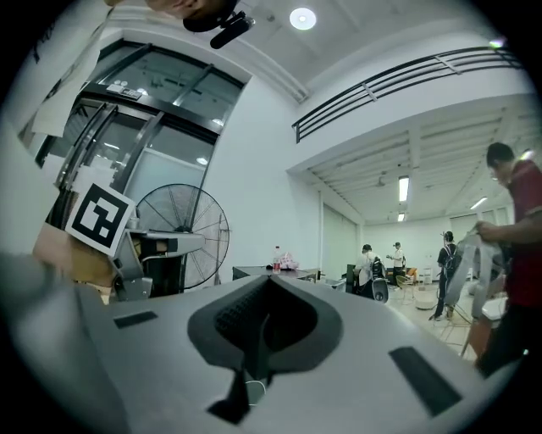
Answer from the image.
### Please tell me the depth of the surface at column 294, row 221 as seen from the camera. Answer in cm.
approx. 214.0 centimeters

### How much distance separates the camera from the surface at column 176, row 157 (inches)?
approx. 54.9 inches

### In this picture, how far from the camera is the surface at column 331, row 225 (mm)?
approx. 3489 millimeters

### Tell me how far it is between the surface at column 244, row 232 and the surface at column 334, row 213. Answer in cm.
approx. 315.6 centimeters

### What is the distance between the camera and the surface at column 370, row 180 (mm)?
approx. 2458 millimeters

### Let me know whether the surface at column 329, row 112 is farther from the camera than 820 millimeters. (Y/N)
Y

